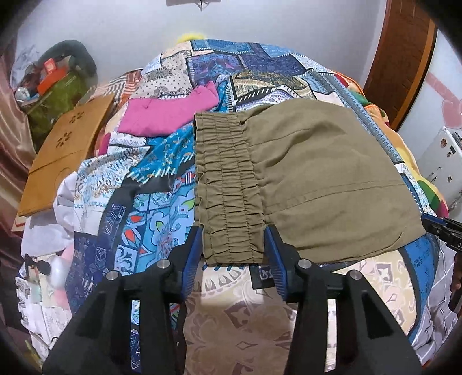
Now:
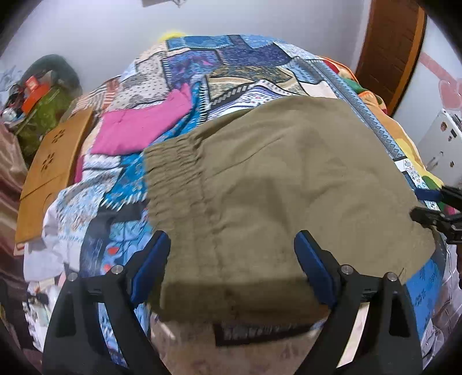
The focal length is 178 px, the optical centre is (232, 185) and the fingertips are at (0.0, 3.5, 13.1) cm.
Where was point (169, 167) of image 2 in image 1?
[219, 130]
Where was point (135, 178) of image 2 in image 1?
[164, 155]
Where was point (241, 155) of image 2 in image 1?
[280, 133]
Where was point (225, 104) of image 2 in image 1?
[250, 102]
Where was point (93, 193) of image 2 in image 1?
[119, 166]
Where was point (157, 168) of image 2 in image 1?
[208, 128]
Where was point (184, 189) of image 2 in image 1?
[232, 149]
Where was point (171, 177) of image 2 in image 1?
[221, 138]
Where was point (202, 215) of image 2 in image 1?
[249, 171]
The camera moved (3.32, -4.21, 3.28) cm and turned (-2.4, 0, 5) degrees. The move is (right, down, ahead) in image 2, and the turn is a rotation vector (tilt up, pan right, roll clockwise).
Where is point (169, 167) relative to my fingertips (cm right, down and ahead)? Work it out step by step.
In image 1: (219, 130)
Lens distortion: small
With the camera's turn undone = (219, 130) rotated by (2.4, 0, -5) degrees = (214, 123)
Disparity in x = 214 - 169 = 45 px
Pixels from centre = 214 - 232 = -18 px
Depth = (focal length * move right - pixels from centre * move ahead) / disparity = (178 * 3.32 - (-18) * 3.28) / 45 = (590.96 - (-59.04)) / 45 = 650 / 45 = 14.4 cm
Right of the camera ≈ -5.3 cm
Down from the camera ≈ -1.6 cm
Offset = (right, down, depth) - fingertips = (-5.3, -1.6, 14.4) - (0.0, 3.5, 13.1) = (-5.3, -5.1, 1.3) cm
If I closed now, would that point be between the fingertips? no
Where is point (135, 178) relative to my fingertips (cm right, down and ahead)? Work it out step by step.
In image 1: (164, 155)
Lens distortion: too large to triangulate
Estimated depth ≈ 26.0 cm
Right of the camera ≈ -15.8 cm
Down from the camera ≈ -1.2 cm
Offset = (right, down, depth) - fingertips = (-15.8, -1.2, 26.0) - (0.0, 3.5, 13.1) = (-15.8, -4.7, 12.9) cm
If I closed now, would that point be between the fingertips? no
